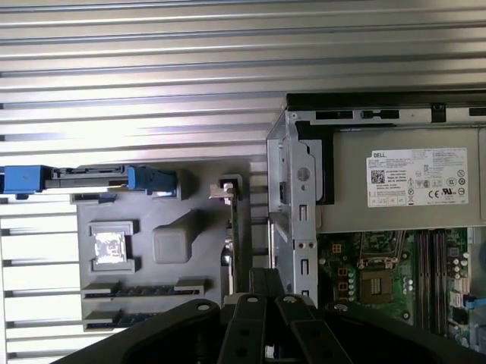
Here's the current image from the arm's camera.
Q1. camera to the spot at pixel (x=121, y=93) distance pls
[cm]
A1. About 37.7 centimetres

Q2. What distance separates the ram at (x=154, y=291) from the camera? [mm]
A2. About 359 millimetres

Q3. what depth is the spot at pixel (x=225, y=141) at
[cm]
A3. About 37.9 centimetres

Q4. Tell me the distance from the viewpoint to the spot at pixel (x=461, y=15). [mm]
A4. About 373 millimetres

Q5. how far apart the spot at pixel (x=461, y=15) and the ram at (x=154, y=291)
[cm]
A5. About 51.0 centimetres

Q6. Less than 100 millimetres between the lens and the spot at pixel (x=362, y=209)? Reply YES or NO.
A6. NO

